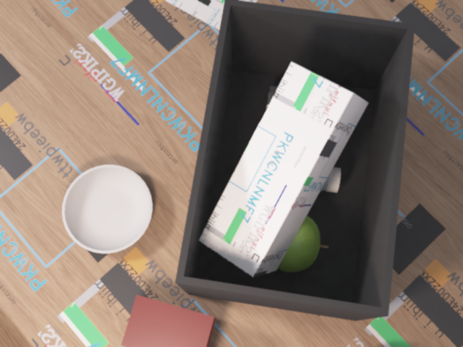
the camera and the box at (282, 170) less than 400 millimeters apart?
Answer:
No.
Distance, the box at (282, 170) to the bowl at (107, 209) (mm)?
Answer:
About 257 millimeters.
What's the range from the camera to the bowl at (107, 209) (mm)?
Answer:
About 782 millimeters.
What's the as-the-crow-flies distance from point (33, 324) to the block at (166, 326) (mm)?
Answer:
About 175 millimeters.
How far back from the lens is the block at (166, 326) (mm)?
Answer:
About 693 millimeters.
